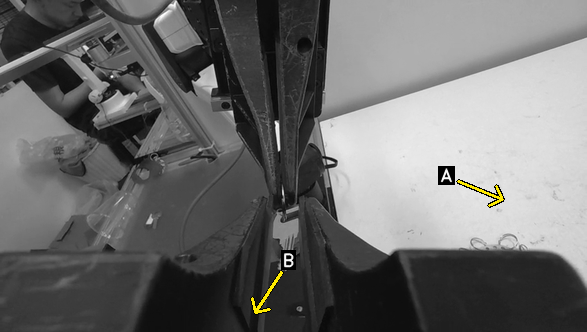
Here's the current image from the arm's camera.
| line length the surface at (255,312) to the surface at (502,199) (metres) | 0.481 |
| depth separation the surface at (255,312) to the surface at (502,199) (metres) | 0.349 |
